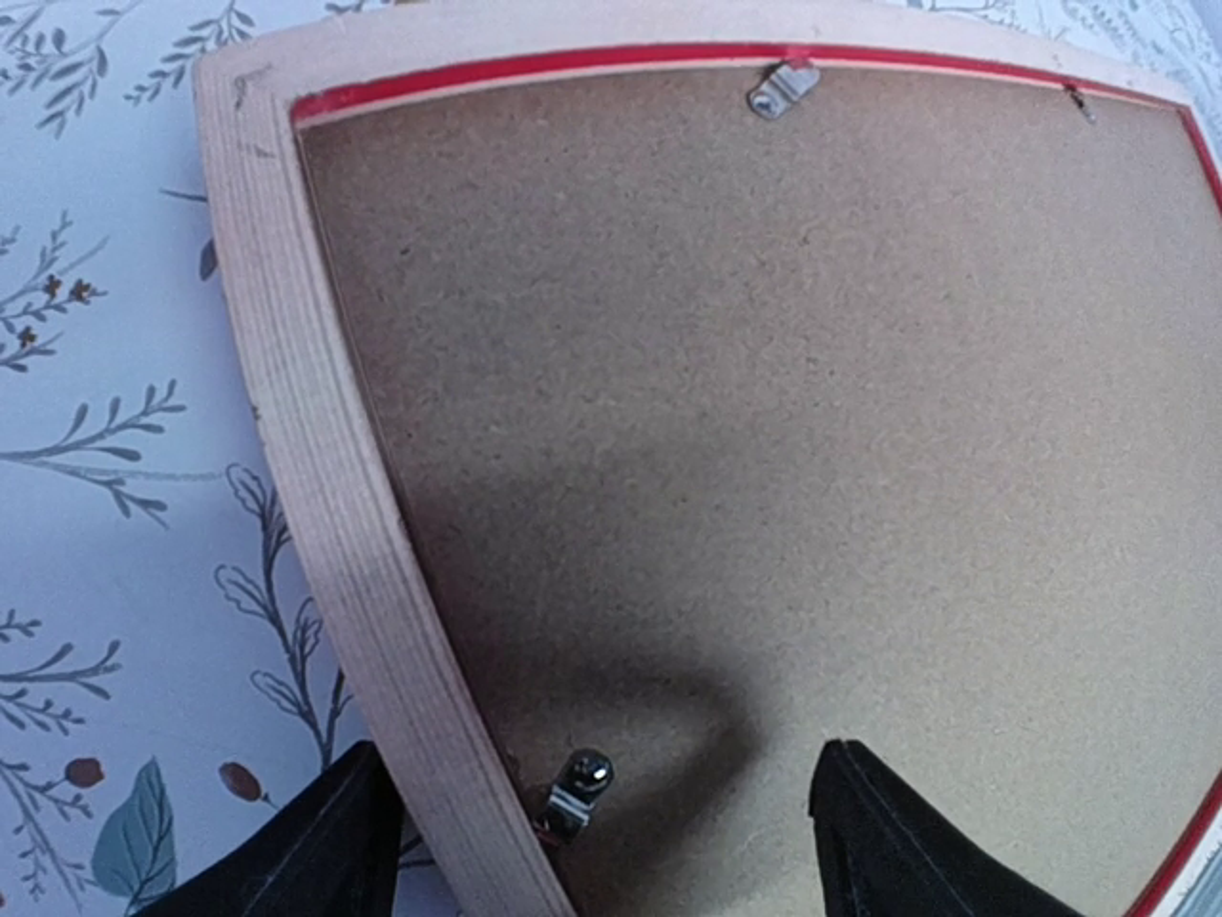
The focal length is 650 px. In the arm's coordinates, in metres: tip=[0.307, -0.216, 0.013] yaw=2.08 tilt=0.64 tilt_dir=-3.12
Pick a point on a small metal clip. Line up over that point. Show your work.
Small metal clip: pixel (791, 81)
Spot straight below the gripper: (598, 769)
Error right in the image ≈ 0.045 m
Error up in the image ≈ 0.135 m
Image right, in the arm's axes = (cos(yaw), sin(yaw)) = (cos(2.08), sin(2.08)) = (-0.487, 0.873)
Image up, in the arm's axes = (-sin(yaw), cos(yaw)) = (-0.873, -0.487)
Move = error right × image right + error up × image up = 0.045 × (-0.487, 0.873) + 0.135 × (-0.873, -0.487) = (-0.140, -0.026) m
Goal = tip + move = (0.307, -0.216) + (-0.140, -0.026) = (0.167, -0.242) m
Distance to move = √((-0.140)² + (-0.026)²) = 0.142 m
Lined up already (within 0.02 m)? 0.142 ≥ 0.02, so no
